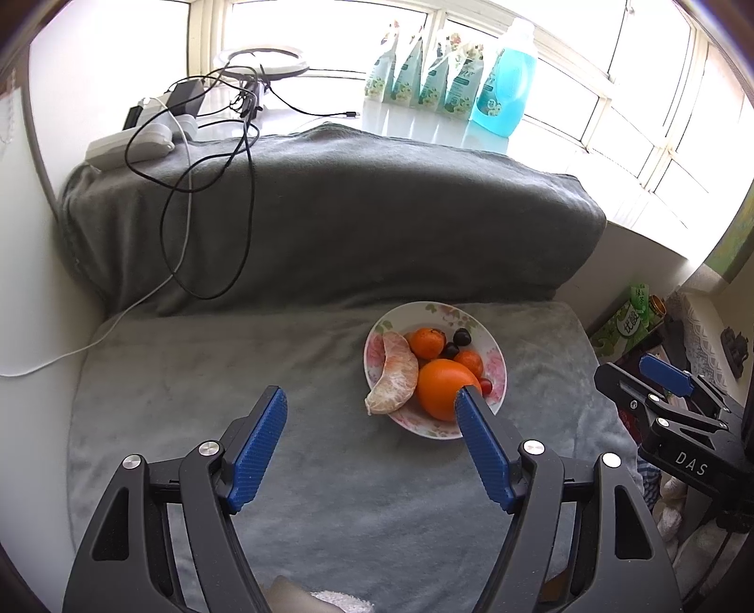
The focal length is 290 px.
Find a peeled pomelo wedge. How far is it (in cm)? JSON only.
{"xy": [395, 374], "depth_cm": 29.0}
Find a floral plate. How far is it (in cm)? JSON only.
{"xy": [490, 340], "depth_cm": 35.4}
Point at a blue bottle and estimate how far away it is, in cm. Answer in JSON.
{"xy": [504, 80], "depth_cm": 42.2}
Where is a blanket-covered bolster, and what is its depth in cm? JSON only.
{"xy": [330, 212], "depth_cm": 29.7}
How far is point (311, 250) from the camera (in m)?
0.335
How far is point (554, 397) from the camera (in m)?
0.346
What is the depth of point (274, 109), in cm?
38.3
